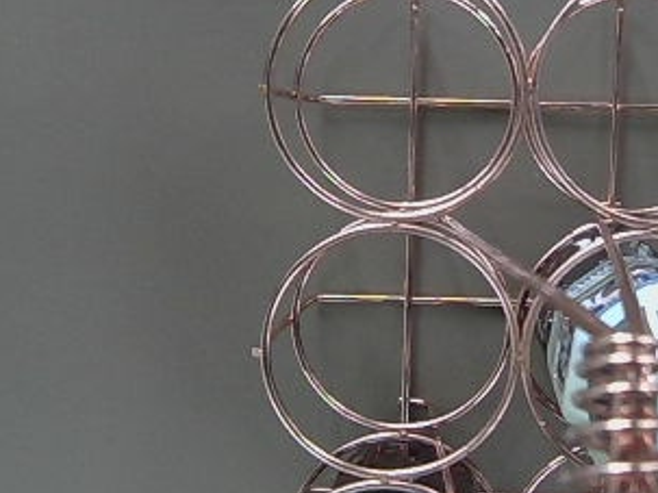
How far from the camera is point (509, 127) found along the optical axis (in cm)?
43.7

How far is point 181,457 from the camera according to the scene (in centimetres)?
47.3

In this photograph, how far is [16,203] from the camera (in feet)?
1.549

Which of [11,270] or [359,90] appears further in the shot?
[11,270]

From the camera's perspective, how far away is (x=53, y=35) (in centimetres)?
46.2

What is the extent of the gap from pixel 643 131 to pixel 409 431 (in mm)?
166

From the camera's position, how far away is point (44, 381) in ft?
1.569

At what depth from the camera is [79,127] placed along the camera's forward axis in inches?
18.30

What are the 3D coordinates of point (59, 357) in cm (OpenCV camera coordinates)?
(-12.1, 5.0, 47.6)

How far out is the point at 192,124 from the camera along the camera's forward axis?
0.458 meters

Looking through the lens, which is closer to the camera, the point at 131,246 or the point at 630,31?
the point at 630,31

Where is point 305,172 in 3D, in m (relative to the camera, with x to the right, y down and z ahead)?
(-0.010, -0.033, 0.450)

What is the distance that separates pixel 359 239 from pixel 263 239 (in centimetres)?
4.3

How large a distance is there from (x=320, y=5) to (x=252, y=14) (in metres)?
0.030

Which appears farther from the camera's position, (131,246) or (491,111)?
(131,246)

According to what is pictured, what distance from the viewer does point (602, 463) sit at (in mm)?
244

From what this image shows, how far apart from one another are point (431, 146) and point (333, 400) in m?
0.122

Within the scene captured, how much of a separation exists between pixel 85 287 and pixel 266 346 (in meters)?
0.086

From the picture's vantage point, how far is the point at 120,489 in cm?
47.8

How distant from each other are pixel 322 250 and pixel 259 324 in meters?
0.045

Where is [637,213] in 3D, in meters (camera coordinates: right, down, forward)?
(0.135, -0.014, 0.431)
